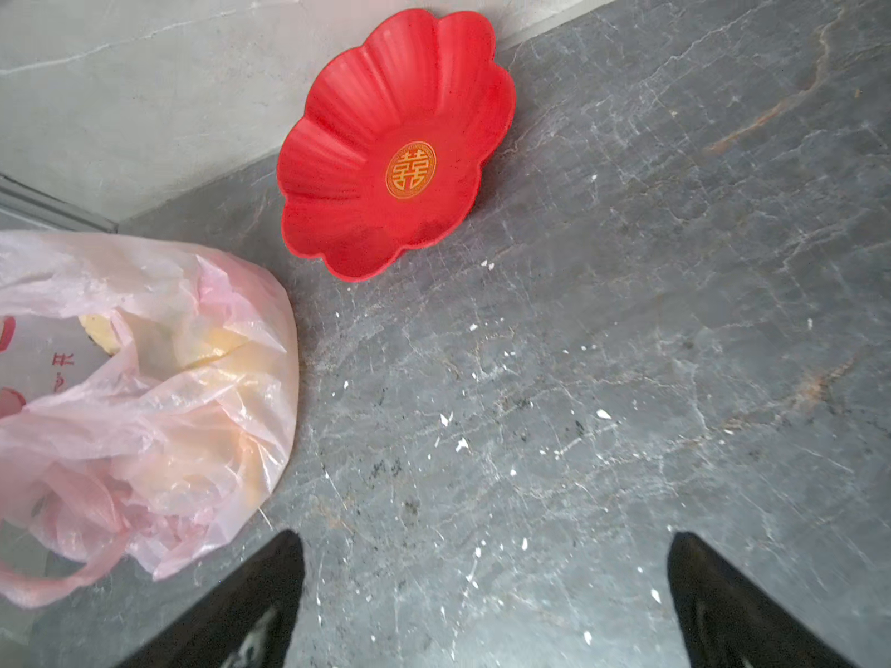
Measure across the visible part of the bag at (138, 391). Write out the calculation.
True span ~ 27.5 cm
Opposite edges: (138, 237), (138, 562)
Span in the image = 562 - 237 = 325 px
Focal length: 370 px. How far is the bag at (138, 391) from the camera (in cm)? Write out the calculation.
Distance from the camera = focal length * true span / span in the image = 370 * 27.5 / 325 = 31.3 cm
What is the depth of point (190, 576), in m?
0.376
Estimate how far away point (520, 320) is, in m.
0.303
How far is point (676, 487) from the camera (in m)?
0.238
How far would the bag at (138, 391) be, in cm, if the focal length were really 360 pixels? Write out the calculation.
Distance from the camera = focal length * true span / span in the image = 360 * 27.5 / 325 = 30.5 cm
